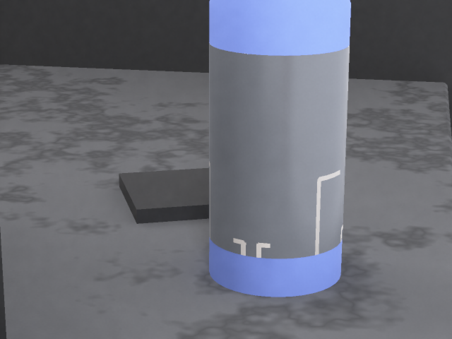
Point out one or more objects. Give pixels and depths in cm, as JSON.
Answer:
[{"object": "tile", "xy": [167, 195], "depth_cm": 49.7}]

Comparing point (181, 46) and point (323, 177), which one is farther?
point (181, 46)

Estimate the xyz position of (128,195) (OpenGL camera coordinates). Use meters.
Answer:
(-0.045, -0.012, -0.502)

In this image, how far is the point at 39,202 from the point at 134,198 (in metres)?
0.05

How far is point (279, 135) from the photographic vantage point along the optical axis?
386mm

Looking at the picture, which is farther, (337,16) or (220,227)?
(220,227)

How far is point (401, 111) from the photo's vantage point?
68.3 cm

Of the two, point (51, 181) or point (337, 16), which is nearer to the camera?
point (337, 16)

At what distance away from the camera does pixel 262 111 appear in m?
0.38

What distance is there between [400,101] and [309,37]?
1.122 ft

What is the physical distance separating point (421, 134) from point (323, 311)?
0.854ft

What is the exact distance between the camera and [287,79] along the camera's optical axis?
1.247 feet

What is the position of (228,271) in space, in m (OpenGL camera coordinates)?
(0.001, -0.038, -0.409)

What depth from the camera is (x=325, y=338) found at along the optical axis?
37.0cm

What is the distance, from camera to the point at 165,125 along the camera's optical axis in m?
0.65

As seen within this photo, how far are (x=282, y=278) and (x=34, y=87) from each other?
0.39 m

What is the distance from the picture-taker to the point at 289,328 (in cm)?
37.7

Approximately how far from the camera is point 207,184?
0.51m
